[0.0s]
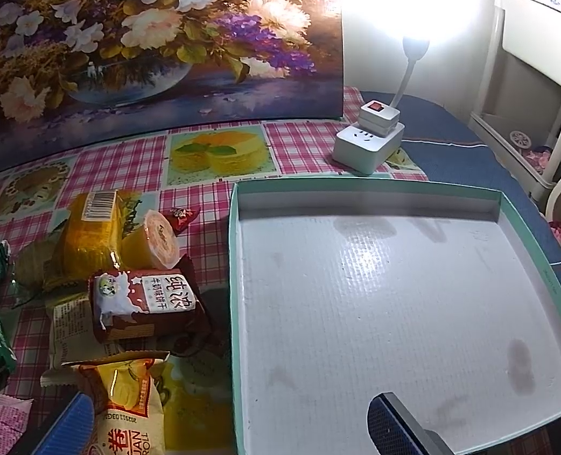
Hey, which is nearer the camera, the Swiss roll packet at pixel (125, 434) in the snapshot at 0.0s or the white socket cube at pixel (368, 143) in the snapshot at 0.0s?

The Swiss roll packet

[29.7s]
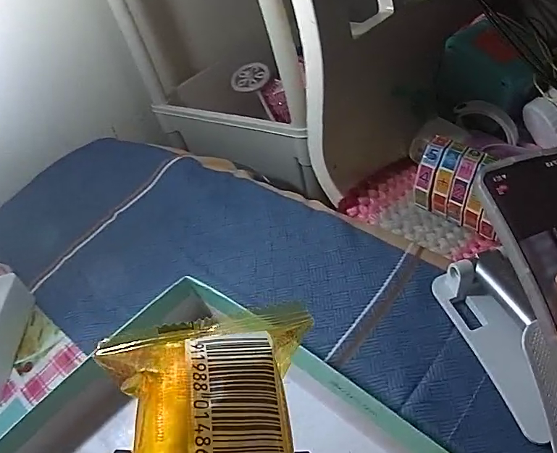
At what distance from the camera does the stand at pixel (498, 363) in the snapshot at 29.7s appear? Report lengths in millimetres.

201 mm

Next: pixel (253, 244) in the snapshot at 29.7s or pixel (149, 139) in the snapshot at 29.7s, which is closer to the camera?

Pixel (253, 244) in the snapshot at 29.7s

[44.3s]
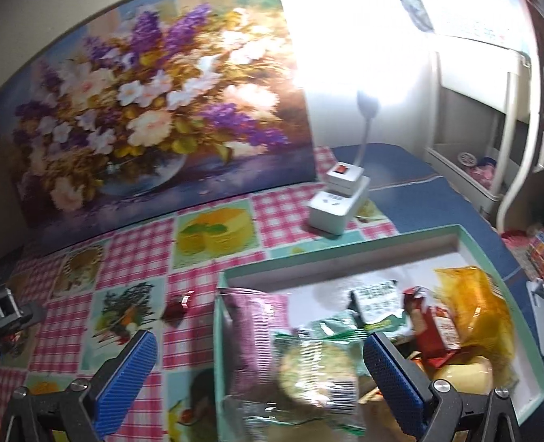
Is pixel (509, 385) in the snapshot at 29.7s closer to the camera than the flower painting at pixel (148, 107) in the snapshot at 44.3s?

Yep

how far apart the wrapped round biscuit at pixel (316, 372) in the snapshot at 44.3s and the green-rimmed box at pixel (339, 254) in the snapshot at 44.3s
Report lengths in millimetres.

136 mm

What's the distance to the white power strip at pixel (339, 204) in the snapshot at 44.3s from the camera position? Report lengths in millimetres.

291 mm

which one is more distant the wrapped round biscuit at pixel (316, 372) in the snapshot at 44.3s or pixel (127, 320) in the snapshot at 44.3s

Pixel (127, 320) in the snapshot at 44.3s

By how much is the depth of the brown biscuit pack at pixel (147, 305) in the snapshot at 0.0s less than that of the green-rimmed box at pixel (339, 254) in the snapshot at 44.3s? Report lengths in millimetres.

58 mm

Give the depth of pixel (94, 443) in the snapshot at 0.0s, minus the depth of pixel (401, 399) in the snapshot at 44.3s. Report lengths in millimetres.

55 mm

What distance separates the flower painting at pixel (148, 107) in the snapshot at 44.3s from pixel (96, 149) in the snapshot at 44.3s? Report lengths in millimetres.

111 mm

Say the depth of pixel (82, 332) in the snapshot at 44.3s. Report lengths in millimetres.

219 mm

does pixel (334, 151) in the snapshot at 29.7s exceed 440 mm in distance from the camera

Nope

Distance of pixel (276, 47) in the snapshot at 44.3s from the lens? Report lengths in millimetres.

310 mm

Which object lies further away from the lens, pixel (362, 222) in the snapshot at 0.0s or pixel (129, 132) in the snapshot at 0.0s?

Pixel (129, 132) in the snapshot at 0.0s

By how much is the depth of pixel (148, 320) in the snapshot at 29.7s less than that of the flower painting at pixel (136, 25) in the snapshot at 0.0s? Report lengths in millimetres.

107 mm

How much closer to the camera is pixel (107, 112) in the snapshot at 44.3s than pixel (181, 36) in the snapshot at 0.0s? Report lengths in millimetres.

49 mm

